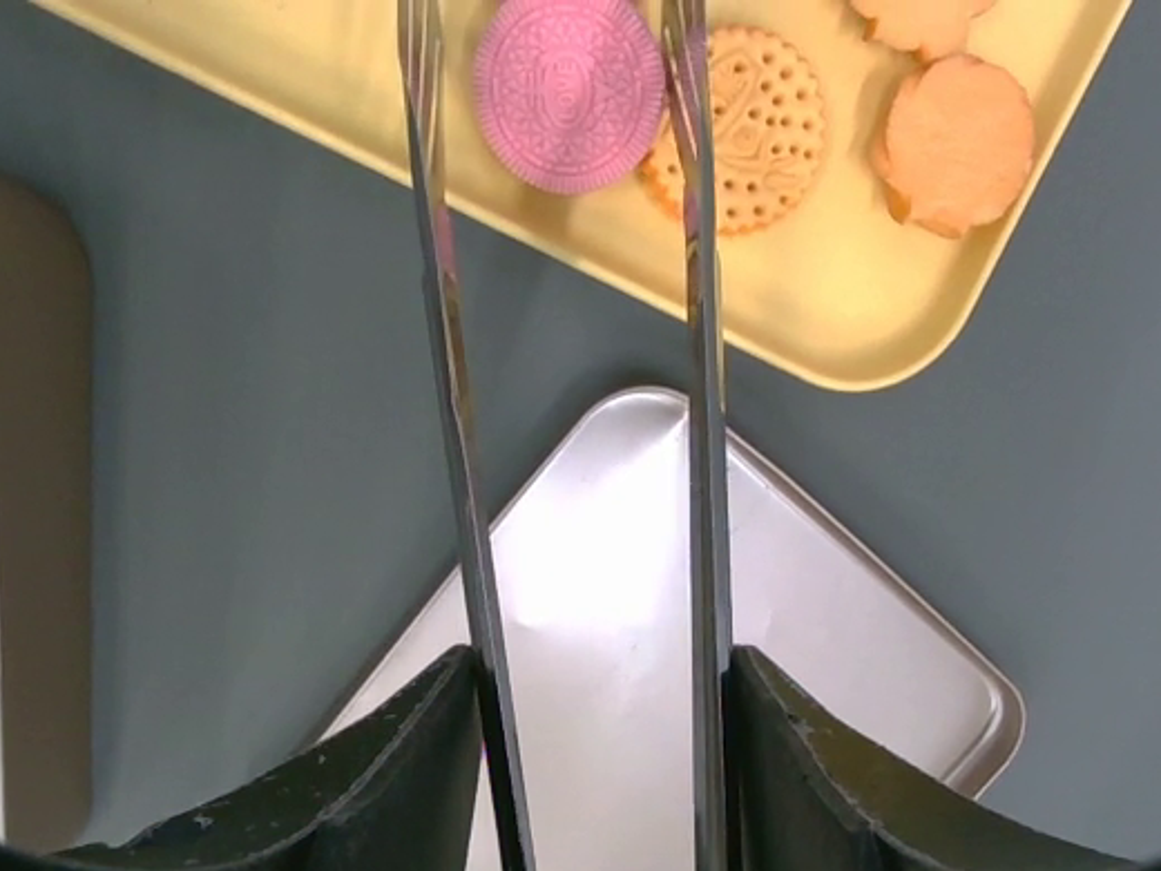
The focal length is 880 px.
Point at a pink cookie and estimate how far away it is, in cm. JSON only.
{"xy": [568, 68], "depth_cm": 19.7}
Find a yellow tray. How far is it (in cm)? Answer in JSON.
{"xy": [840, 295], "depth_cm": 24.0}
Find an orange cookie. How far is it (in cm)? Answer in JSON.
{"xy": [954, 144], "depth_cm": 22.1}
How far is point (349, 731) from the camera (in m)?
0.101
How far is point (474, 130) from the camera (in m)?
0.209
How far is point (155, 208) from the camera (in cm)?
20.2
